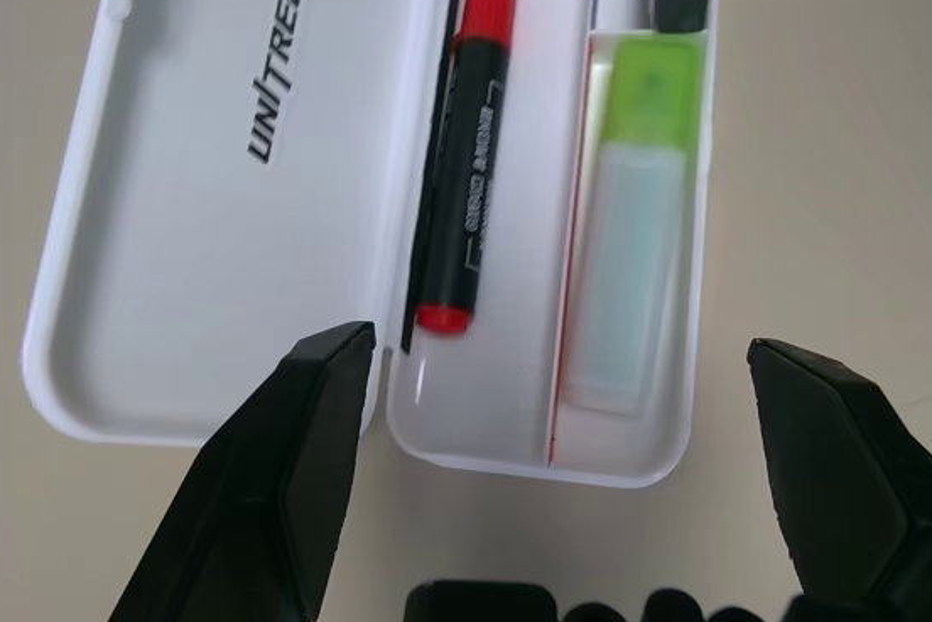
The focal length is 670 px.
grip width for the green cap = 2.7 cm
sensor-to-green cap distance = 20.0 cm
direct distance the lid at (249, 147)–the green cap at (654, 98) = 11.6 cm
